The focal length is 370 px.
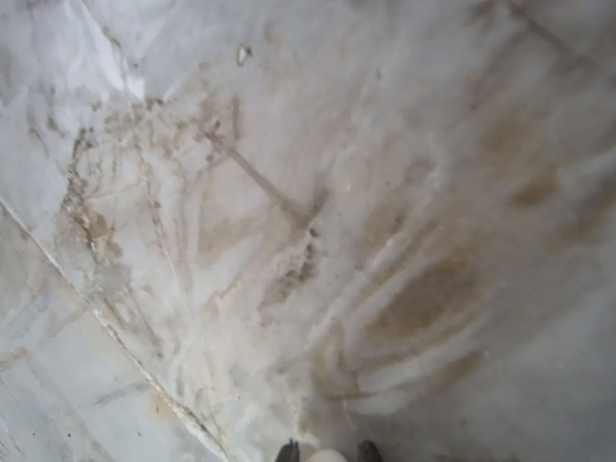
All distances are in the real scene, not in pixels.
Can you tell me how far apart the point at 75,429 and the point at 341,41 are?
230 millimetres

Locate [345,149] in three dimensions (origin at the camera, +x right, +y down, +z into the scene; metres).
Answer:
(0.007, -0.015, 0.073)

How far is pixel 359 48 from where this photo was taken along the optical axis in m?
0.066

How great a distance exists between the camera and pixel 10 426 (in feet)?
0.884

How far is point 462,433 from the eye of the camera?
0.075 metres

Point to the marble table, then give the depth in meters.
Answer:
[380, 157], 0.069 meters

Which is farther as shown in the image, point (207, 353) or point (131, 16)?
point (207, 353)

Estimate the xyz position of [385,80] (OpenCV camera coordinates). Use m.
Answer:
(0.014, -0.024, 0.066)

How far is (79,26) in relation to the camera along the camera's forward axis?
105mm

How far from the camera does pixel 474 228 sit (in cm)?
6.3

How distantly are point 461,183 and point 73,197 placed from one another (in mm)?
127

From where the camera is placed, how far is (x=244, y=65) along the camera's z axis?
80 mm

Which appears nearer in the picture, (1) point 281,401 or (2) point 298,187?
(2) point 298,187

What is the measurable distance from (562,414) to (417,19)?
70 millimetres

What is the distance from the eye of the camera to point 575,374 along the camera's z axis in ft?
0.198

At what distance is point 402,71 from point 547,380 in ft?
0.189

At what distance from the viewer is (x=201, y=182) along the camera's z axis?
9.7 cm

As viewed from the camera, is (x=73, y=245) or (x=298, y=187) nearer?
(x=298, y=187)
